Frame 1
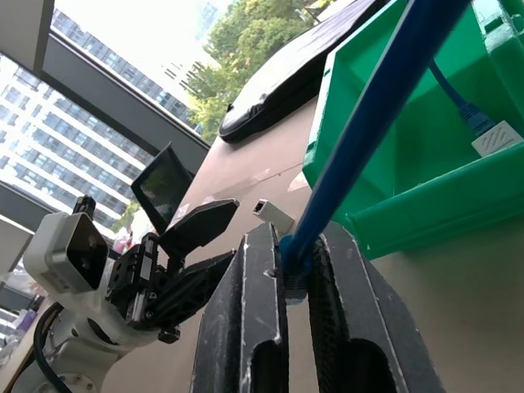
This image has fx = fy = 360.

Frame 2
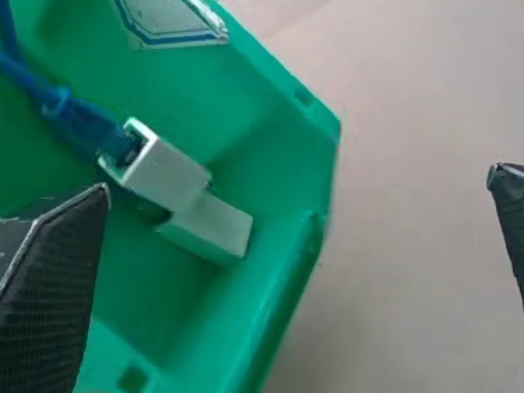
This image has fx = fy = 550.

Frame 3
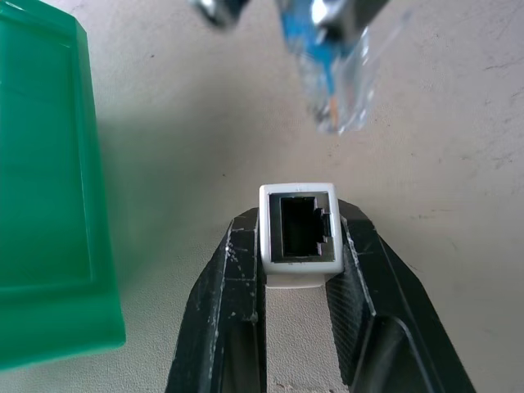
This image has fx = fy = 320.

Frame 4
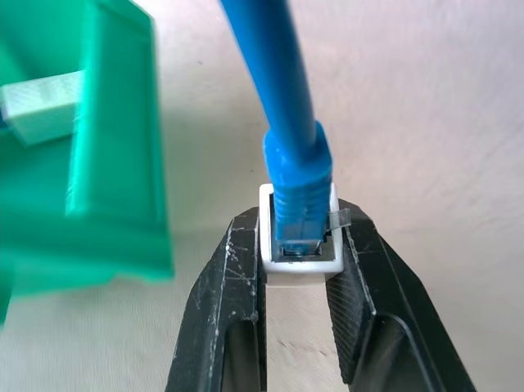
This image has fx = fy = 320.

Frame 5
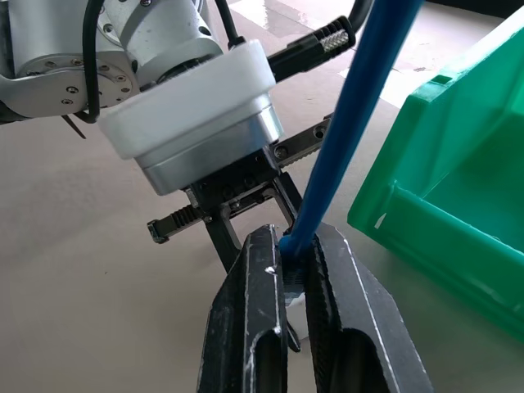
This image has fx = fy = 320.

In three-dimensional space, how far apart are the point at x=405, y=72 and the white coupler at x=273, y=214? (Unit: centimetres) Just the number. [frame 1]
28.8
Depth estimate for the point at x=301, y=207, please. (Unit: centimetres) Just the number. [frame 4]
6.2
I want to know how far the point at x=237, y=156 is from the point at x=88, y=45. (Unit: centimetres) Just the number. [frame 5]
10.4
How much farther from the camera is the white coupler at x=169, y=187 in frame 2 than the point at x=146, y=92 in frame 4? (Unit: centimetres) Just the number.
8.3
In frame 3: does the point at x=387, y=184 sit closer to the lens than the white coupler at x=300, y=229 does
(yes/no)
No
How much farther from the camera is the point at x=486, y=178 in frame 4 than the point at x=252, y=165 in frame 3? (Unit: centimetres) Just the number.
2.3
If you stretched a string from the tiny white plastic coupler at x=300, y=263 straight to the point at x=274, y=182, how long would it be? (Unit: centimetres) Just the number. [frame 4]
2.3
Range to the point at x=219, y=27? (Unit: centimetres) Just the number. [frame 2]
18.3
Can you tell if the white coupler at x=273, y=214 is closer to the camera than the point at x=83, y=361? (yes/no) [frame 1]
No
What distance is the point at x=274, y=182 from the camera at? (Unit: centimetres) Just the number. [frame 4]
6.0
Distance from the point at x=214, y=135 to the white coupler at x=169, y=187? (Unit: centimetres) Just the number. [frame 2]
2.7
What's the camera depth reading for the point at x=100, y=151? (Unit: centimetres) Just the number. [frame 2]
18.9
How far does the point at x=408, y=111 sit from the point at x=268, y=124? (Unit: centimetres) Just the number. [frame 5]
7.1
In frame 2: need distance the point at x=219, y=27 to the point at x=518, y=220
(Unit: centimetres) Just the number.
12.3
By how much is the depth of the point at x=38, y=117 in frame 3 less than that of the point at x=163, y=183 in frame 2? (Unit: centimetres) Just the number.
11.4
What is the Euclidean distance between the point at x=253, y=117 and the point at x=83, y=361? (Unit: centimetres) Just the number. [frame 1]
44.5
